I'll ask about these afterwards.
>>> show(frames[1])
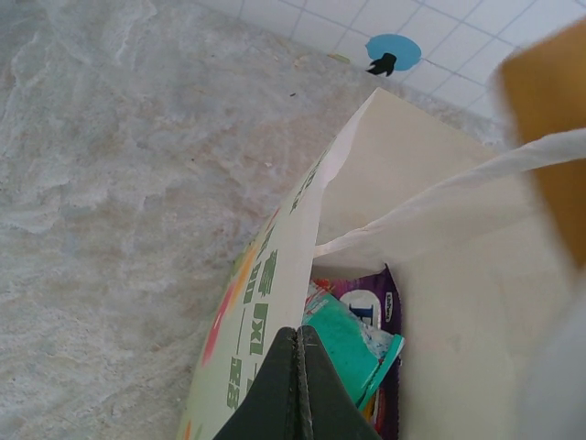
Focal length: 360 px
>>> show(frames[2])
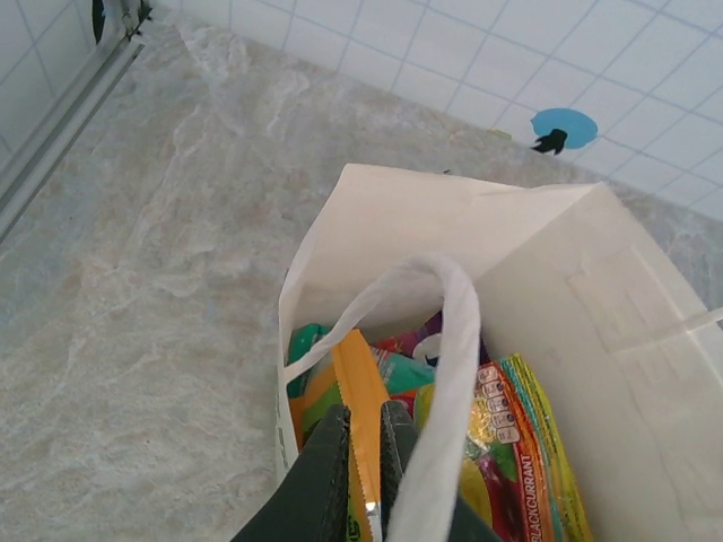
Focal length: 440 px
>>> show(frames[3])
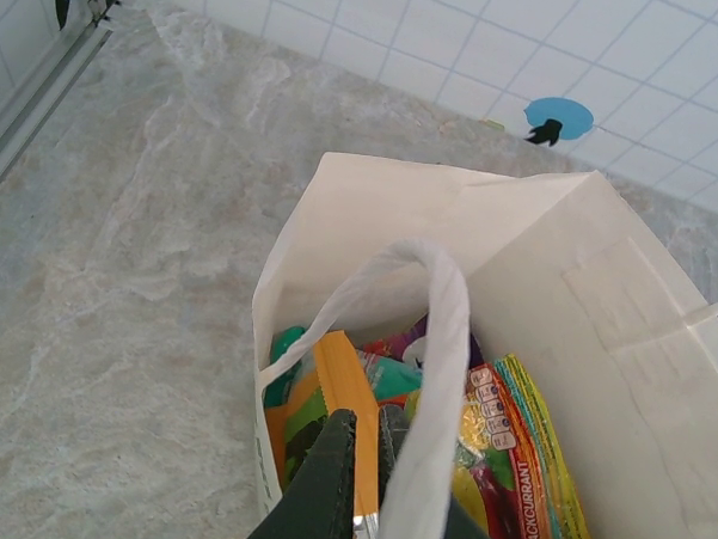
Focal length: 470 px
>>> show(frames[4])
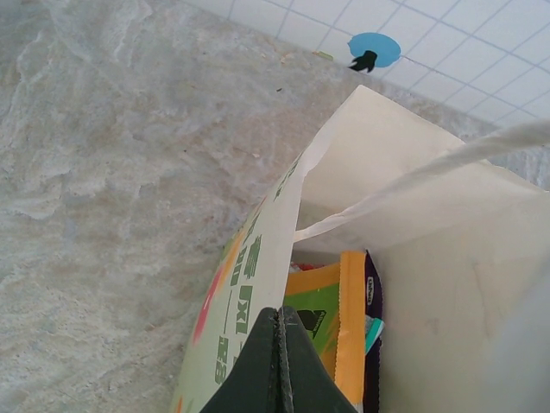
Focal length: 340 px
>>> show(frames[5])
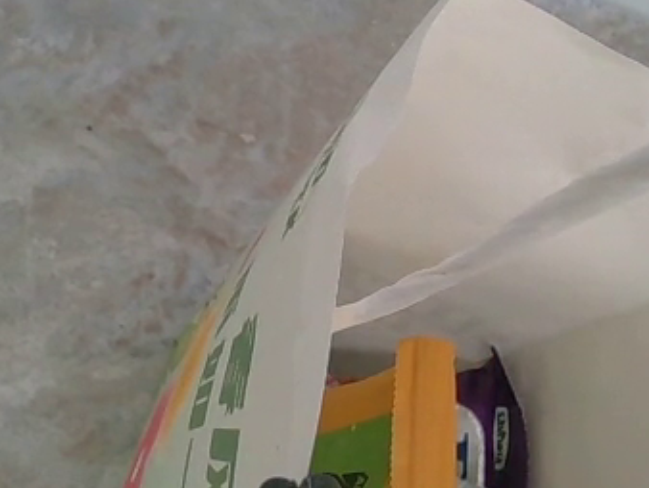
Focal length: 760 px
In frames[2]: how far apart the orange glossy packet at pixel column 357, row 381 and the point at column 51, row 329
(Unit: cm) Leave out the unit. 27.9
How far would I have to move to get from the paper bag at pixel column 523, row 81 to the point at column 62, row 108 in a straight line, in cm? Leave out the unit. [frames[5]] 28.9
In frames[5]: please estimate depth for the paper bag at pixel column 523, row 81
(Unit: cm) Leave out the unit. 16.3
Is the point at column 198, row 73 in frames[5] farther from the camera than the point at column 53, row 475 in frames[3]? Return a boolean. True
